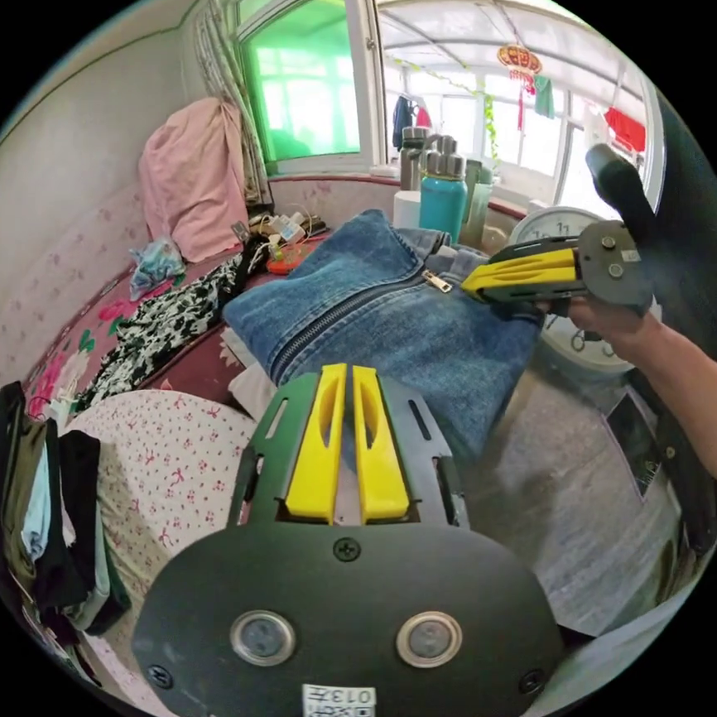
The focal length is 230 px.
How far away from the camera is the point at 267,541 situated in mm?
44

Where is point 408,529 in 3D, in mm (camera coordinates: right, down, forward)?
(13, 43, 49)

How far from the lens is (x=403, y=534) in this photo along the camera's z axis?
0.047 meters

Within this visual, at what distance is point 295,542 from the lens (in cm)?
4.4

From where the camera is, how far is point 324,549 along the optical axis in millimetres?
44

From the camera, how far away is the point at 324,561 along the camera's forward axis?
0.041m

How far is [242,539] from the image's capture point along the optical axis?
0.043 metres

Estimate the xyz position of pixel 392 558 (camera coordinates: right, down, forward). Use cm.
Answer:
(0.8, 4.7, 4.2)

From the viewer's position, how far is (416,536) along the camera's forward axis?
0.047 m

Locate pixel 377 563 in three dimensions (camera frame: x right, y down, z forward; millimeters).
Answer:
(5, 47, 41)

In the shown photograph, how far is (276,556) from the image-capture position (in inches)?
1.60

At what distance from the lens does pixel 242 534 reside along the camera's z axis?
4.4cm
